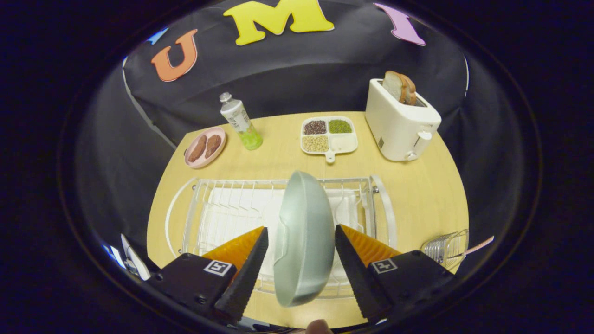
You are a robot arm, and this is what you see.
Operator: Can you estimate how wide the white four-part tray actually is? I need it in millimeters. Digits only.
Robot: 173
